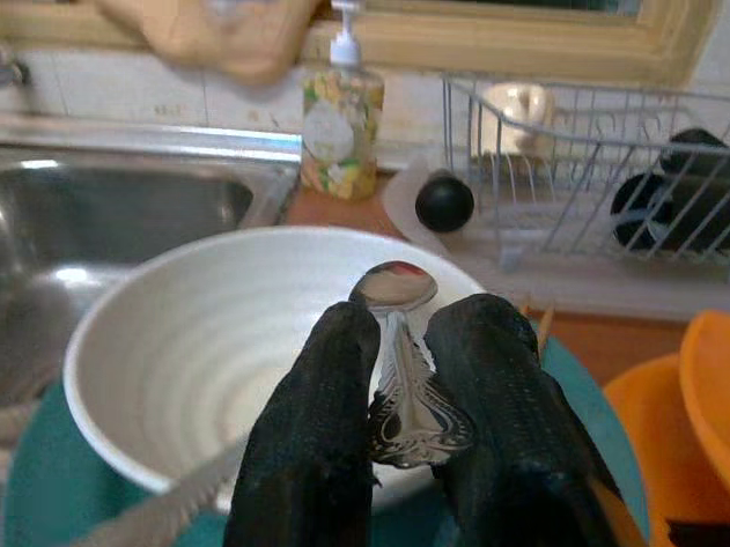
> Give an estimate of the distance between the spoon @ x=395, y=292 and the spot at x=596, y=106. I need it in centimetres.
Approximately 49.1 centimetres.
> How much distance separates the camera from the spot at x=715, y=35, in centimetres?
Approximately 51.9 centimetres.
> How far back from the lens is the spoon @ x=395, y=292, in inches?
Approximately 7.3 inches.
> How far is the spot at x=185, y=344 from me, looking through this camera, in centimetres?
Approximately 21.5 centimetres.
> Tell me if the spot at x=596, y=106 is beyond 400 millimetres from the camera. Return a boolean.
True
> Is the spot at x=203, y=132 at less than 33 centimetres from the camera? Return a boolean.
False
